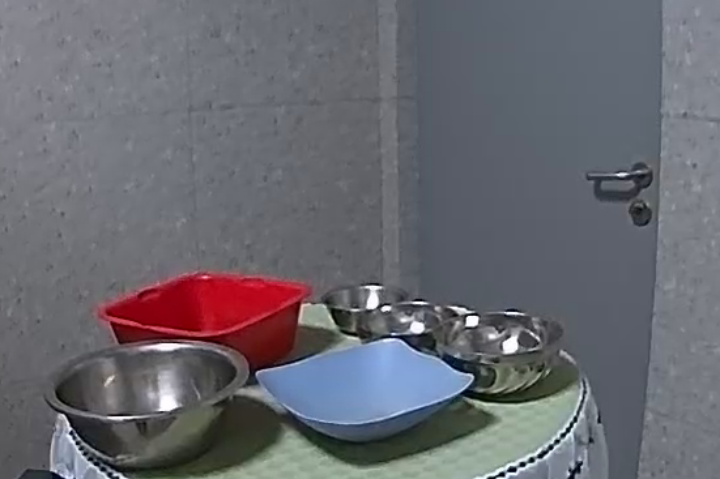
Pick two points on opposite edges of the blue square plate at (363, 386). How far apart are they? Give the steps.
True span ≈ 17.6 cm
Opposite edges: (287, 416), (449, 365)
Span in pixels = sqrt((449 - 287)^2 + (416 - 365)^2) = 170 px
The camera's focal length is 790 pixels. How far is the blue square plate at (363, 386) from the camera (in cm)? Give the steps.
Distance from the camera = focal length * true span / span in pixels = 790 * 17.6 / 170 = 81.8 cm
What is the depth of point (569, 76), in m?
1.745
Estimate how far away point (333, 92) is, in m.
2.194
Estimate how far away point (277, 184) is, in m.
2.136
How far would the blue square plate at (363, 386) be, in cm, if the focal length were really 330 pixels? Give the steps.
Distance from the camera = focal length * true span / span in pixels = 330 * 17.6 / 170 = 34.2 cm
